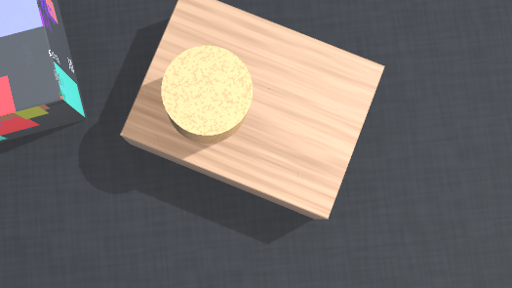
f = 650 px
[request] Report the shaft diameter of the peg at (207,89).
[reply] 1.6 inches
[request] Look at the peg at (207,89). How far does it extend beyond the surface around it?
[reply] 1.3 inches
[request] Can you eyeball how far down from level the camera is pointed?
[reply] 82°
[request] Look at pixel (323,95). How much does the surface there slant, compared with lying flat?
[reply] 0°
